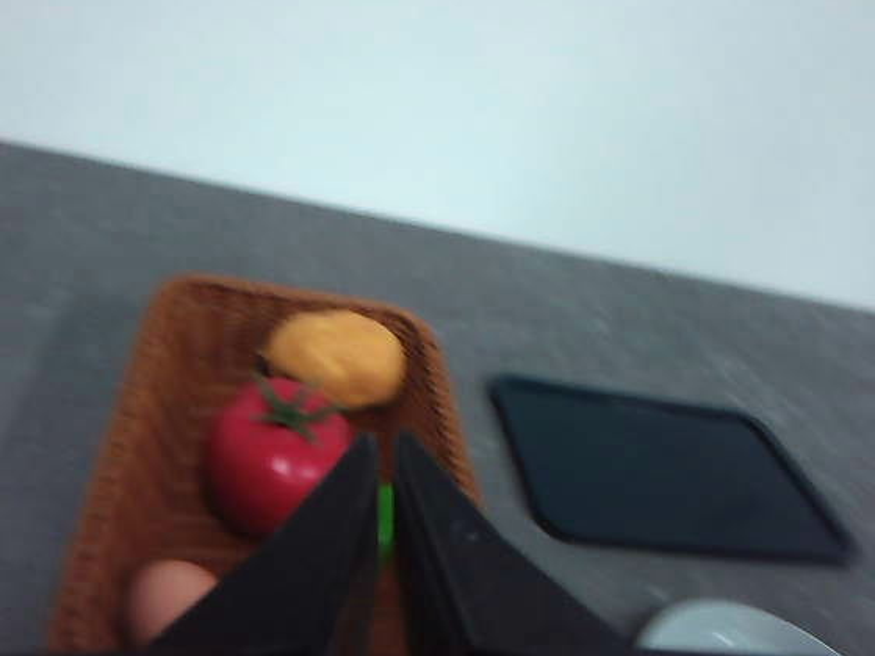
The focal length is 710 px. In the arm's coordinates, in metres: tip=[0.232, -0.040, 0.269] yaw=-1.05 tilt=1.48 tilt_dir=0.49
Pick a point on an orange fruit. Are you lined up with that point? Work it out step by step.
Orange fruit: pixel (335, 354)
Going straight down, the gripper lands: below the picture
Gap right in the picture: about 0.010 m
Gap up in the picture: about 0.291 m
Picture right, in the arm's axes = (cos(yaw), sin(yaw)) = (cos(-1.05), sin(-1.05)) = (0.498, -0.867)
Picture up, in the arm's axes = (-sin(yaw), cos(yaw)) = (0.867, 0.498)
Move = gap right * picture right + gap up * picture up = 0.010 * (0.498, -0.867) + 0.291 * (0.867, 0.498) = (0.257, 0.136) m
New position = tip + move = (0.232, -0.040) + (0.257, 0.136) = (0.489, 0.096) m
Distance to move = sqrt(0.257^2 + 0.136^2) = 0.291 m
Lined up (within 0.02 m)? 0.291 >= 0.02, so no
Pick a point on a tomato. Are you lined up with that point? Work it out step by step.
Tomato: pixel (273, 451)
Going straight down, the gripper lands: below the picture
Gap right in the picture: about -0.016 m
Gap up in the picture: about 0.189 m
Picture right, in the arm's axes = (cos(yaw), sin(yaw)) = (cos(-1.05), sin(-1.05)) = (0.498, -0.867)
Picture up, in the arm's axes = (-sin(yaw), cos(yaw)) = (0.867, 0.498)
Move = gap right * picture right + gap up * picture up = -0.016 * (0.498, -0.867) + 0.189 * (0.867, 0.498) = (0.156, 0.108) m
New position = tip + move = (0.232, -0.040) + (0.156, 0.108) = (0.388, 0.068) m
Distance to move = sqrt(0.156^2 + 0.108^2) = 0.190 m
Lined up (within 0.02 m)? 0.190 >= 0.02, so no
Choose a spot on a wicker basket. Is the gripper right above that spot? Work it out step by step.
Wicker basket: pixel (163, 425)
Going straight down, the gripper lands: below the picture
Gap right in the picture: about -0.079 m
Gap up in the picture: about 0.236 m
Picture right, in the arm's axes = (cos(yaw), sin(yaw)) = (cos(-1.05), sin(-1.05)) = (0.498, -0.867)
Picture up, in the arm's axes = (-sin(yaw), cos(yaw)) = (0.867, 0.498)
Move = gap right * picture right + gap up * picture up = -0.079 * (0.498, -0.867) + 0.236 * (0.867, 0.498) = (0.165, 0.186) m
New position = tip + move = (0.232, -0.040) + (0.165, 0.186) = (0.397, 0.146) m
Distance to move = sqrt(0.165^2 + 0.186^2) = 0.249 m
Lined up (within 0.02 m)? 0.249 >= 0.02, so no
